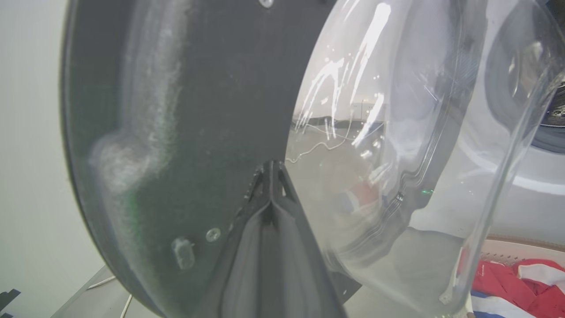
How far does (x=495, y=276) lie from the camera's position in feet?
1.30

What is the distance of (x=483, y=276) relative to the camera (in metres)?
0.41

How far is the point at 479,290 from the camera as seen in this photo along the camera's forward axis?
390 millimetres
